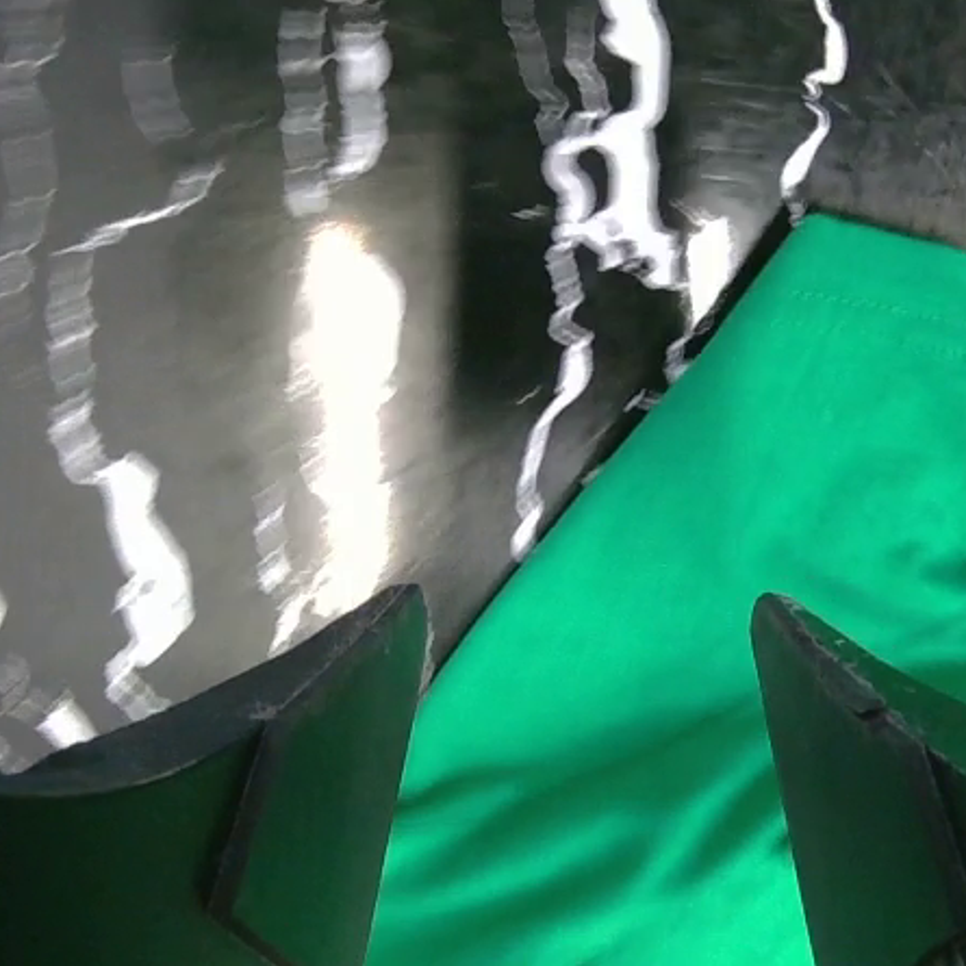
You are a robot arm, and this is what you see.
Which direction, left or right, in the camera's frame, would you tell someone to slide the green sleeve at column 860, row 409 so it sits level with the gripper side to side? Left
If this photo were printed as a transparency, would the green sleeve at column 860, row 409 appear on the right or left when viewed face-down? Left
